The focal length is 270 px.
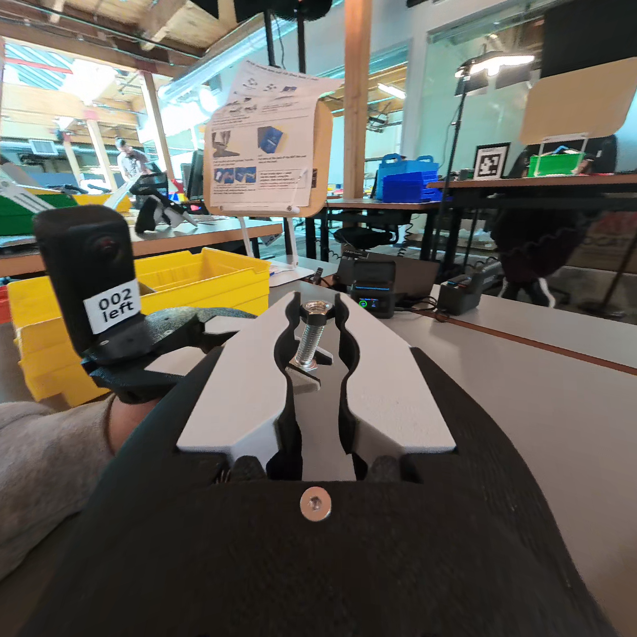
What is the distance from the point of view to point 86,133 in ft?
16.277

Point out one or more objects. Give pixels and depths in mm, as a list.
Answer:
- green bin (555, 164): 1228 mm
- studio lamp (489, 63): 1186 mm
- printed sheet (265, 148): 617 mm

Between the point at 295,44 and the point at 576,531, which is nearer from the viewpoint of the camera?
the point at 576,531

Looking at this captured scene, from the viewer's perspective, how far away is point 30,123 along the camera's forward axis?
444.9cm

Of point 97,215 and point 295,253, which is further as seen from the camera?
point 295,253

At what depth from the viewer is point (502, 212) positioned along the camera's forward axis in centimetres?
155.9

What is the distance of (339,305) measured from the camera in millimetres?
123

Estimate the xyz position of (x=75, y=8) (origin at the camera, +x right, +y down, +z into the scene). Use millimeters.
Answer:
(-3706, -4726, 4070)

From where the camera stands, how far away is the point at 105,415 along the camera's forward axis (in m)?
0.198

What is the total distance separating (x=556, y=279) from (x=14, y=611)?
3524 mm

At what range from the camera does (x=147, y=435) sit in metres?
0.067

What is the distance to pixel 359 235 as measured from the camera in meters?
2.528

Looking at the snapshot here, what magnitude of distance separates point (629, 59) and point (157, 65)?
687.1 centimetres

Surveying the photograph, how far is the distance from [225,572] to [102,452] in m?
0.214

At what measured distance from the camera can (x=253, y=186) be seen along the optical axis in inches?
25.48

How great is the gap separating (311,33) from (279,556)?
5565 millimetres

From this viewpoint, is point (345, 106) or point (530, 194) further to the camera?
point (345, 106)

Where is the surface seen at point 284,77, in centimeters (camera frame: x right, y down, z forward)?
(-9.0, -64.0, 70.9)
